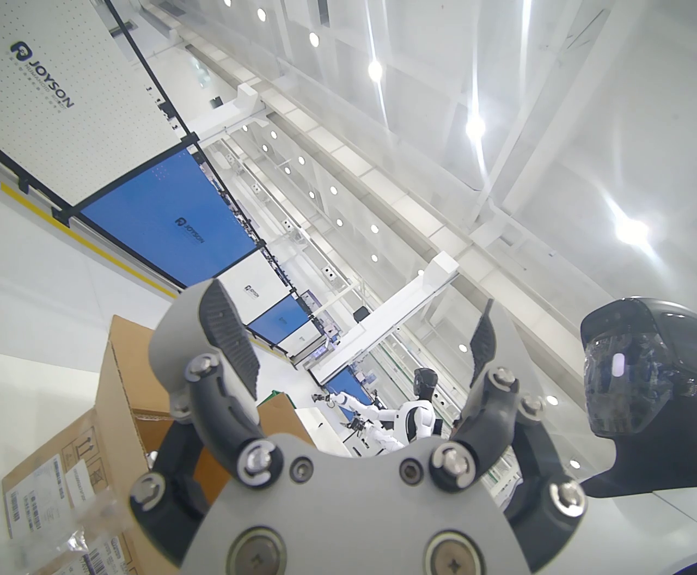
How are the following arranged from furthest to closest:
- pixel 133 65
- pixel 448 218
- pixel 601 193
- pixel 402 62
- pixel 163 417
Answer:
1. pixel 448 218
2. pixel 402 62
3. pixel 601 193
4. pixel 133 65
5. pixel 163 417

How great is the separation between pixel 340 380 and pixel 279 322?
255.6 centimetres

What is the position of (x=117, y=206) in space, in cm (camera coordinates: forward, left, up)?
(191.2, 184.4, 63.1)

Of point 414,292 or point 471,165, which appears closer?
point 471,165

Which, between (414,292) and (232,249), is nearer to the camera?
(232,249)

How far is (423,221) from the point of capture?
5680 millimetres

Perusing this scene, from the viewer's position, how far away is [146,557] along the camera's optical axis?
0.703ft

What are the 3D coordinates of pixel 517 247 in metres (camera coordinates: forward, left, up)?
(4.864, -3.061, 0.760)

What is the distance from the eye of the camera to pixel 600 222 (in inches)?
142.56

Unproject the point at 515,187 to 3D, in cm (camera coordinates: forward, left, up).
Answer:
(431.5, -270.7, 169.5)

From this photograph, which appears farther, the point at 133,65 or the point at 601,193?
the point at 601,193

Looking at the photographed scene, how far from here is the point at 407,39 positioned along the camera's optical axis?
4157 mm

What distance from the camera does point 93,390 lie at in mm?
466

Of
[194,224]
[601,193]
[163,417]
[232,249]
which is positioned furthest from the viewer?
[601,193]

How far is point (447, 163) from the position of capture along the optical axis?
5.046m

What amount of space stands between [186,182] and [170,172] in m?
0.144

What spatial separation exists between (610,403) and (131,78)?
255.0 cm

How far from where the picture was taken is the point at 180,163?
1978 millimetres

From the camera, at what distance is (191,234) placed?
8.003 ft

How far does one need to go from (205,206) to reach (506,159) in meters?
4.459

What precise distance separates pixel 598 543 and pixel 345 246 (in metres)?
7.863

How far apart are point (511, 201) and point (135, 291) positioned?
17.726 feet

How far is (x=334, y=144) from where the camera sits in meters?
6.599
